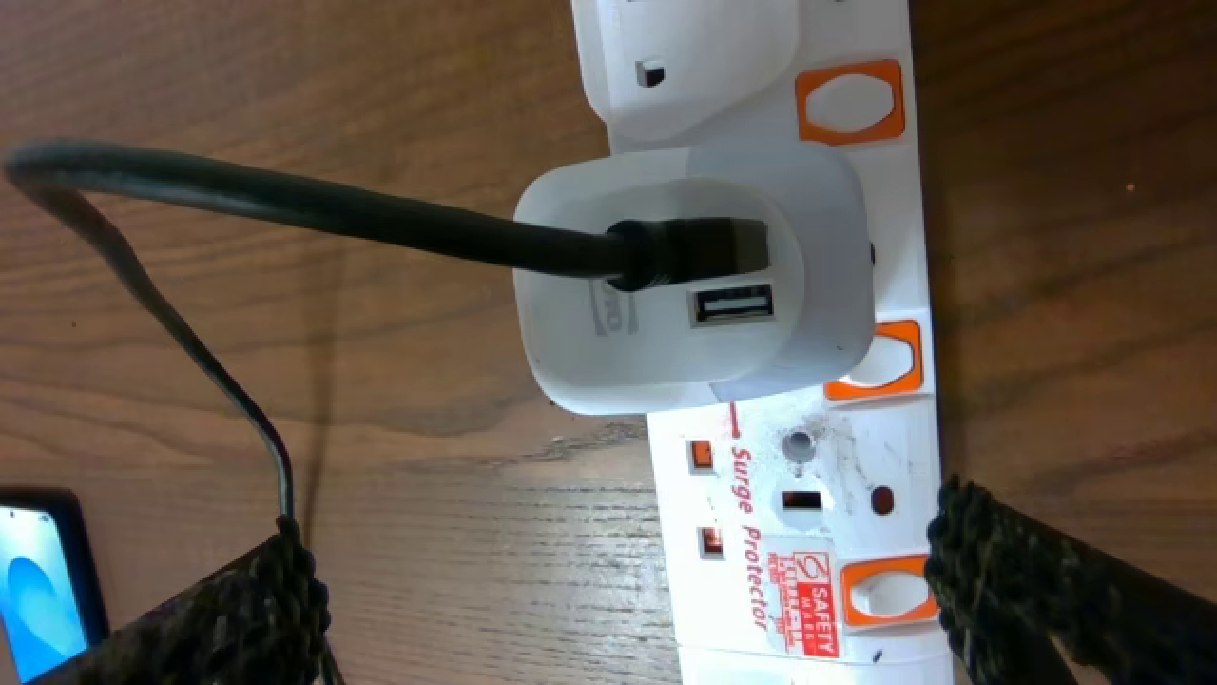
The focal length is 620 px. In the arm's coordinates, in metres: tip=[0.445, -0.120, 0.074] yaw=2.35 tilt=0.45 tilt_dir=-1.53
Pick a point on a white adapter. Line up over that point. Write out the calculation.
White adapter: pixel (757, 333)
Where the gripper would land: (683, 456)
Error right in the image ~ 0.020 m
Error up in the image ~ 0.035 m
Image right, in the arm's axes = (cos(yaw), sin(yaw)) = (cos(2.35), sin(2.35)) = (-0.703, 0.711)
Image up, in the arm's axes = (-sin(yaw), cos(yaw)) = (-0.711, -0.703)
Move = error right * image right + error up * image up = 0.020 * (-0.703, 0.711) + 0.035 * (-0.711, -0.703) = (-0.039, -0.010) m
New position = tip + move = (0.445, -0.120) + (-0.039, -0.010) = (0.406, -0.130) m
Length of the move = sqrt((-0.039)**2 + (-0.010)**2) = 0.040 m
Lined up already (within 0.02 m)? 0.040 >= 0.02, so no
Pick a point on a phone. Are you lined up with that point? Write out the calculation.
Phone: pixel (57, 625)
Where the gripper would land: (683, 456)
Error right in the image ~ -0.317 m
Error up in the image ~ -0.131 m
Image right, in the arm's axes = (cos(yaw), sin(yaw)) = (cos(2.35), sin(2.35)) = (-0.703, 0.711)
Image up, in the arm's axes = (-sin(yaw), cos(yaw)) = (-0.711, -0.703)
Move = error right * image right + error up * image up = -0.317 * (-0.703, 0.711) + (-0.131) * (-0.711, -0.703) = (0.316, -0.133) m
New position = tip + move = (0.445, -0.120) + (0.316, -0.133) = (0.761, -0.253) m
Length of the move = sqrt(0.316**2 + (-0.133)**2) = 0.343 m
Lined up (within 0.02 m)? 0.343 >= 0.02, so no
